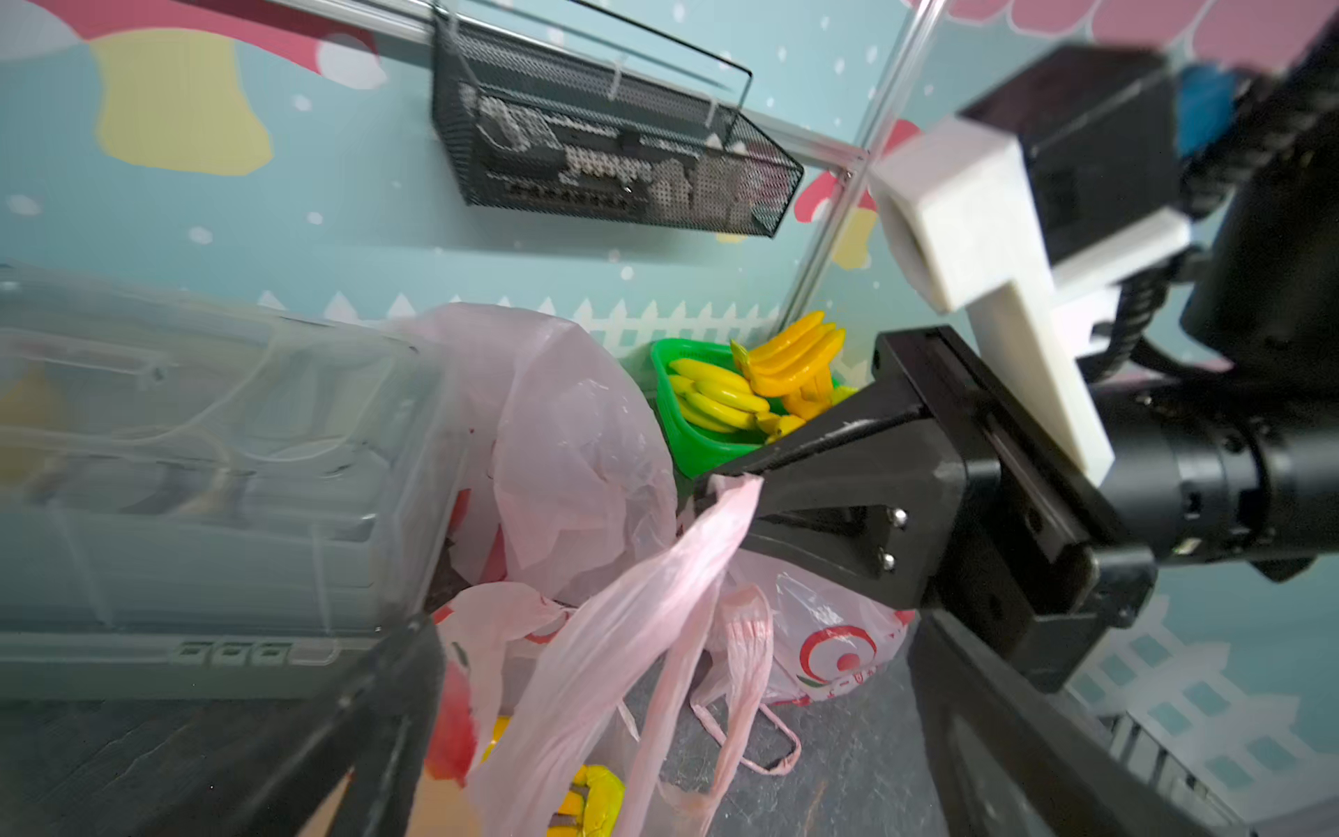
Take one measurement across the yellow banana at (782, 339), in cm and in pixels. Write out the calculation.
Actual size ≈ 16.5 cm
Endpoints: (749, 362), (824, 312)
Size in the image = √((824 - 749)² + (362 - 312)²) = 90 px
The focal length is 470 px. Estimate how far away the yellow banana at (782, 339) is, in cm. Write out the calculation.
Distance from the camera = focal length × actual size / size in the image = 470 × 16.5 / 90 = 86.2 cm
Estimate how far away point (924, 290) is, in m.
0.112
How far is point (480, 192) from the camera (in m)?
0.379
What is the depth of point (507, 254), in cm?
60.3
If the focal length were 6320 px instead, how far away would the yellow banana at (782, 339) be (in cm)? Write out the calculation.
Distance from the camera = focal length × actual size / size in the image = 6320 × 16.5 / 90 = 1158.7 cm
